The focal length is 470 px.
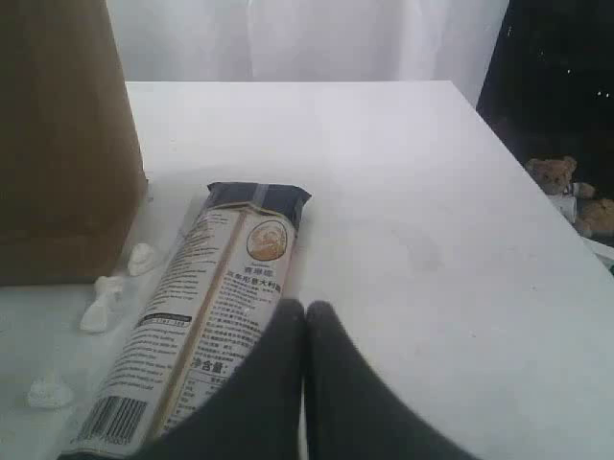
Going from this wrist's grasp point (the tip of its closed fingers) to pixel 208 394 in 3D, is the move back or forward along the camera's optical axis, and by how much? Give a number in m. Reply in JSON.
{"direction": "forward", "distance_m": 0.132}

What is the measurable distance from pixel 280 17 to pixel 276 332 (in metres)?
0.70

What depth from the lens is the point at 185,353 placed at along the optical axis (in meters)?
0.27

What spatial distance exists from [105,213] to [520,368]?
0.964 ft

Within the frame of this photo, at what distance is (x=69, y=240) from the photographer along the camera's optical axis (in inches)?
12.74

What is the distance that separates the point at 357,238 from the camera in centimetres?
39.8

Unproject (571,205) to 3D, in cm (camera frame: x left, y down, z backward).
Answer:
(-77.9, -1.3, -139.9)

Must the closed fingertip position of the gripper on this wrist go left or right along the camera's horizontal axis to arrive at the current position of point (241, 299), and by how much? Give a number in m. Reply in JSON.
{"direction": "left", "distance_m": 0.041}

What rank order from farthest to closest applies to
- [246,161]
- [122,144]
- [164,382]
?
[246,161] > [122,144] > [164,382]

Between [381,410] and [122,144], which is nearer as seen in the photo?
[381,410]

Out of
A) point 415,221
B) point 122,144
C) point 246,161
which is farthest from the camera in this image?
point 246,161

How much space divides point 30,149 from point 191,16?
20.33 inches

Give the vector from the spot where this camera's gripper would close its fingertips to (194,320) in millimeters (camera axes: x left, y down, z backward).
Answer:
(68, 36, -170)

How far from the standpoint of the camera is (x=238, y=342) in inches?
11.02

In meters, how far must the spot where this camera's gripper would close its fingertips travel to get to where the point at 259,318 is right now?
0.18

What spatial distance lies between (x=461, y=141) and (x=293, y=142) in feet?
0.64

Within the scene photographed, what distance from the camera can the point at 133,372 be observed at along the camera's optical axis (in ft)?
0.85

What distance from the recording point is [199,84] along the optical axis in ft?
2.25

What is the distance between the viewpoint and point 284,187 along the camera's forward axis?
410mm

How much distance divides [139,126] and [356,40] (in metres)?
0.36

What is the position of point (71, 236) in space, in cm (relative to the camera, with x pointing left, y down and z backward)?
(15.9, 1.8, -32.3)

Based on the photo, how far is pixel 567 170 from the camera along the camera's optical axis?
4.708 ft

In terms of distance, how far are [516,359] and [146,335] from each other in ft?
0.75

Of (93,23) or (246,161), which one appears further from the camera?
(246,161)

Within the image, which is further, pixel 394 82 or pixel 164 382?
pixel 394 82

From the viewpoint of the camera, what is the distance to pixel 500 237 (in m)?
0.40

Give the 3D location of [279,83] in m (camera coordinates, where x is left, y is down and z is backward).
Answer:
(0.038, -0.185, -0.693)
